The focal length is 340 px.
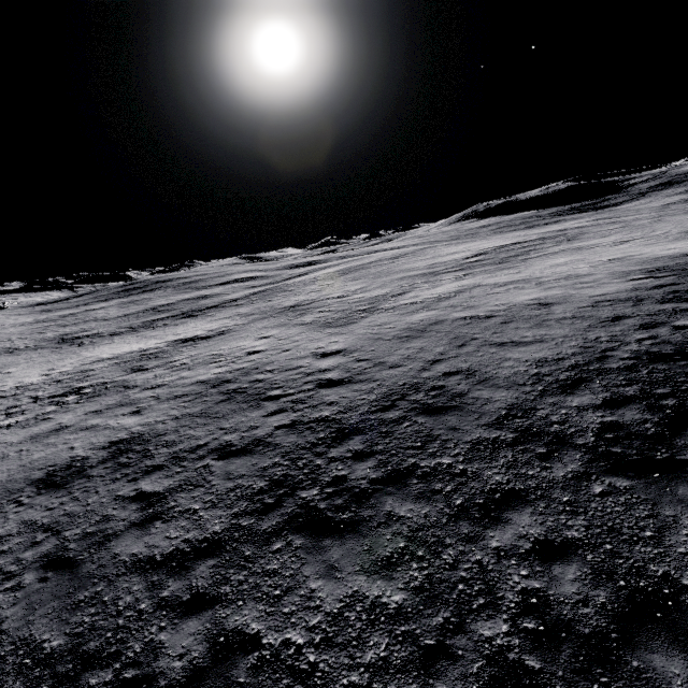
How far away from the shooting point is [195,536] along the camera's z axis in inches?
283

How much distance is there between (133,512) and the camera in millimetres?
8391

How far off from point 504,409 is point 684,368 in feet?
13.6

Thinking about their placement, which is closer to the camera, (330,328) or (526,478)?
(526,478)

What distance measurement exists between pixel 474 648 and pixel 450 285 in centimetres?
1951

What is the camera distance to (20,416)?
17.5m

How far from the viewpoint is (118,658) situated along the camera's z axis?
539 centimetres

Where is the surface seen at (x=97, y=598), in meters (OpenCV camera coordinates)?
(-4.60, 4.74, 6.41)

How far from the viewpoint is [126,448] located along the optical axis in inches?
450

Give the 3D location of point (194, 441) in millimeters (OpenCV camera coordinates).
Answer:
(-4748, 3080, 10891)

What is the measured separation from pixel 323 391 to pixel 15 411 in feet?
60.5

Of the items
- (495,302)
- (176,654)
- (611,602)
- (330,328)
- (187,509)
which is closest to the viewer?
(611,602)

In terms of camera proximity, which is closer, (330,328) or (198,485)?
(198,485)

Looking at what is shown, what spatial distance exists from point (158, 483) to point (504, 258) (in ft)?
89.6

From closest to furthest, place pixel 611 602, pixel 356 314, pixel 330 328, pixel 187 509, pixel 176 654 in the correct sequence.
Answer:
pixel 611 602, pixel 176 654, pixel 187 509, pixel 330 328, pixel 356 314

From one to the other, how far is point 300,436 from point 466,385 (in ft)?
16.2

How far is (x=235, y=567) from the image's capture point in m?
6.37

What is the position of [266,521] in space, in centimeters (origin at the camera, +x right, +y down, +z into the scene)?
(-162, 370, 714)

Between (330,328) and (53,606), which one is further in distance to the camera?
(330,328)

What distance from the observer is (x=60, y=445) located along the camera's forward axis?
12836 millimetres

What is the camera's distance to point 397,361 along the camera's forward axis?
12555 millimetres

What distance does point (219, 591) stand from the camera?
6004 millimetres

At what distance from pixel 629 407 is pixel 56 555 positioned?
42.5 ft
